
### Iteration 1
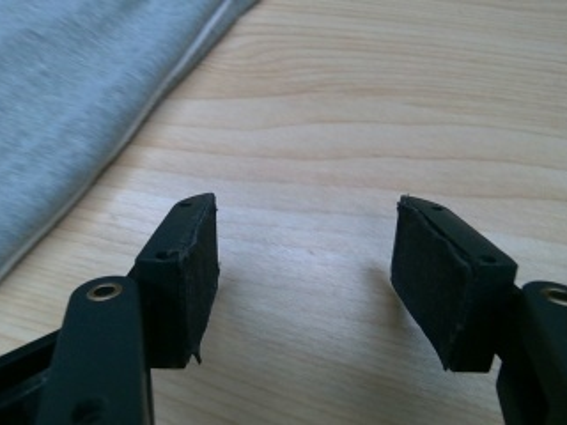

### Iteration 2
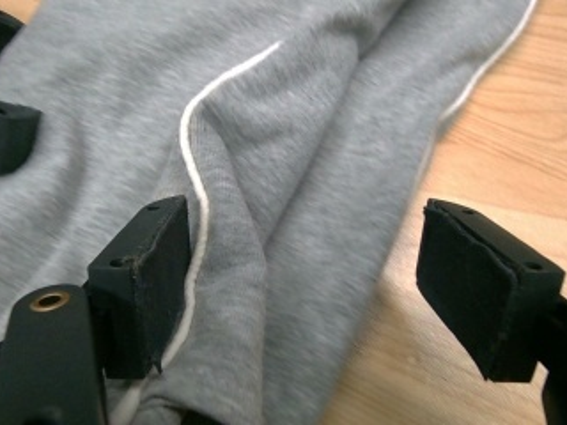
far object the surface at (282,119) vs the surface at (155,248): the surface at (282,119)
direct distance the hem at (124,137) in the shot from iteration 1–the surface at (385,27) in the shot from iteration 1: 12.1 cm
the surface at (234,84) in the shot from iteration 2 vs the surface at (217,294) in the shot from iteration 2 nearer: the surface at (217,294) in the shot from iteration 2
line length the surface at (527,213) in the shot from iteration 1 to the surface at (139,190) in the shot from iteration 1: 12.6 cm
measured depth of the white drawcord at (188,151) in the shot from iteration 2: 10.0 cm
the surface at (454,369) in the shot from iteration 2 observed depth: 10.9 cm
